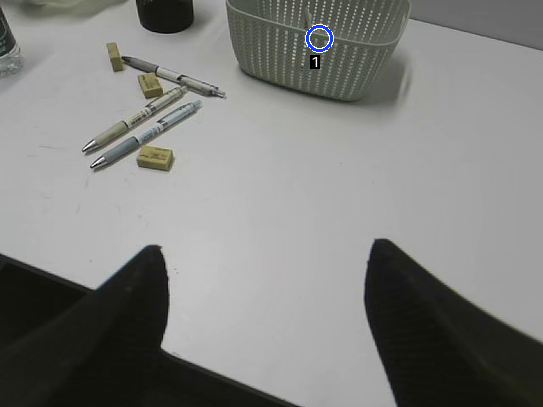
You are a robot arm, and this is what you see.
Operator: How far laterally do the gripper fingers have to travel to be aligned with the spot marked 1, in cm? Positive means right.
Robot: 6.1
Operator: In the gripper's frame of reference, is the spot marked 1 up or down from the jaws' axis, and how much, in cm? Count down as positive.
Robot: -3.3
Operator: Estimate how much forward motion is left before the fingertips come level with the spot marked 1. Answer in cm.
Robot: 37.2
